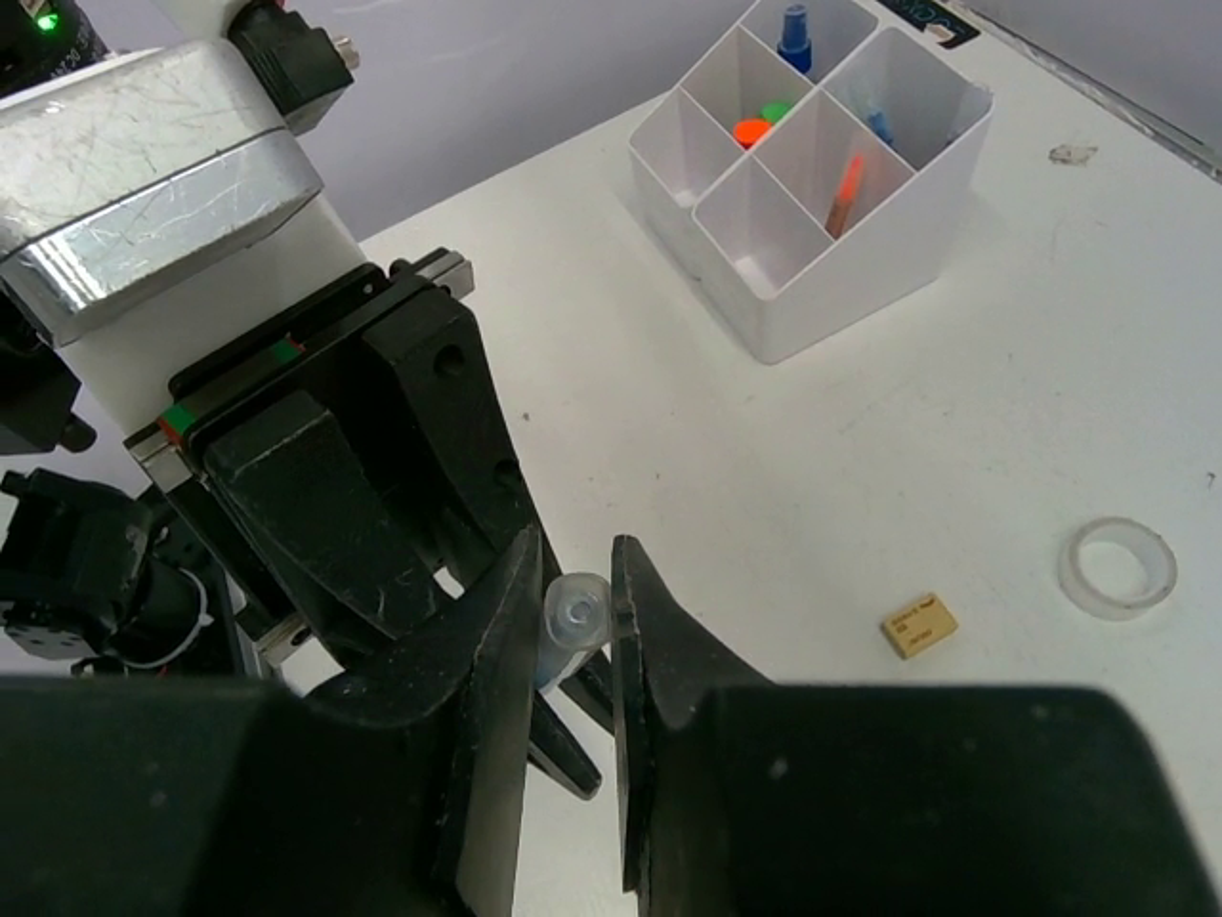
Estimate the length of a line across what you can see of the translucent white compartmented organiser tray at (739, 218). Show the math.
Actual size ≈ 21.7 cm
Edge pixels: (701, 59), (929, 280)
Apparent size = √((929 - 701)² + (280 - 59)²) = 318 px
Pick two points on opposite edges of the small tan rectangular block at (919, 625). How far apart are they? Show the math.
Actual size ≈ 3.5 cm
Edge pixels: (892, 642), (948, 609)
Apparent size = √((948 - 892)² + (642 - 609)²) = 65 px
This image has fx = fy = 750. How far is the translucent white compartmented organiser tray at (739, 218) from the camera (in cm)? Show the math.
Depth = focal length · actual size / apparent size = 750 · 21.7 / 318 = 51.2 cm
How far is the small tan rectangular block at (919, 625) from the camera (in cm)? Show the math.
Depth = focal length · actual size / apparent size = 750 · 3.5 / 65 = 40.4 cm
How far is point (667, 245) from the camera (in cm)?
56.5
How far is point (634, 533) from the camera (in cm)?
46.2
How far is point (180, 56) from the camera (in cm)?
9.7
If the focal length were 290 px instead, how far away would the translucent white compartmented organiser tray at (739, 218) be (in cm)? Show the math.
Depth = focal length · actual size / apparent size = 290 · 21.7 / 318 = 19.8 cm
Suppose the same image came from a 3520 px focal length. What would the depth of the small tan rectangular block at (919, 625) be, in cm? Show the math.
Depth = focal length · actual size / apparent size = 3520 · 3.5 / 65 = 189.5 cm
